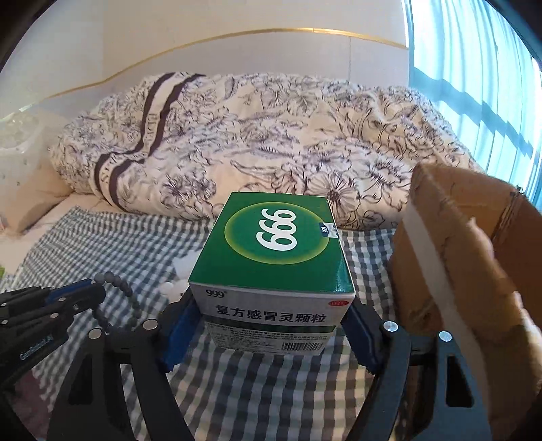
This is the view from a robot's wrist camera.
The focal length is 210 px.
deeper of the spot at (291, 318) and the spot at (413, 146):
spot at (413, 146)
the spot at (248, 380) depth (from camera) (mm):
151
camera depth of the spot at (355, 371) (mm):
151
